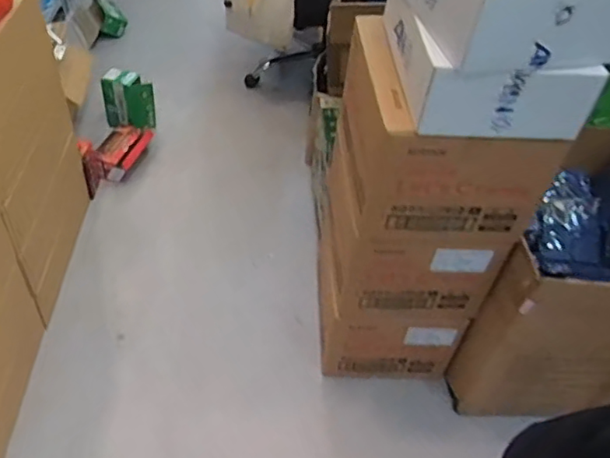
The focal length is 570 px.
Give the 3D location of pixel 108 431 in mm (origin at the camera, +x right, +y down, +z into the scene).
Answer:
(-492, 504, 1435)

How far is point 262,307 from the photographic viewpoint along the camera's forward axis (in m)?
1.788

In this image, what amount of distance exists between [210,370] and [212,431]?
6.65 inches

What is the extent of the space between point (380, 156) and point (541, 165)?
0.932ft

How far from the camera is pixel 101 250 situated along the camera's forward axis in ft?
5.741

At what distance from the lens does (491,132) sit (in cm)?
96.3

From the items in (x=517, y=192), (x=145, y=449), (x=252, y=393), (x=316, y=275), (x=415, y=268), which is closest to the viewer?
(x=517, y=192)

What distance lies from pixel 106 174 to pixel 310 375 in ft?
3.295

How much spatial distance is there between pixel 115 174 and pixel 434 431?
50.99 inches

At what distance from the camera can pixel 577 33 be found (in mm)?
843

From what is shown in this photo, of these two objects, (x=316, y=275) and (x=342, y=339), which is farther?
(x=316, y=275)

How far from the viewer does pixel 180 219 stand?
1.966 meters

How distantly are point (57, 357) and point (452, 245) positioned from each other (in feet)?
3.461

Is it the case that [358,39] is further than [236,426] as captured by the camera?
No

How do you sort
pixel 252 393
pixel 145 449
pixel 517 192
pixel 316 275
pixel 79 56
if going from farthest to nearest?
pixel 79 56, pixel 316 275, pixel 252 393, pixel 145 449, pixel 517 192

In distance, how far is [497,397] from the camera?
1506 millimetres

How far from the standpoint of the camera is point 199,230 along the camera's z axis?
194.1 cm

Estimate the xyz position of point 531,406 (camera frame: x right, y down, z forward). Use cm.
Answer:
(55.6, 43.5, 153.2)

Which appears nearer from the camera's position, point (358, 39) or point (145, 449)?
point (358, 39)

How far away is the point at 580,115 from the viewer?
974mm

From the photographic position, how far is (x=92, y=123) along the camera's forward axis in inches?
90.11

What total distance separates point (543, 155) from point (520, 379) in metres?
0.647

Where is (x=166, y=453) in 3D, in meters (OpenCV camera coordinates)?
(-0.340, 0.542, 1.413)
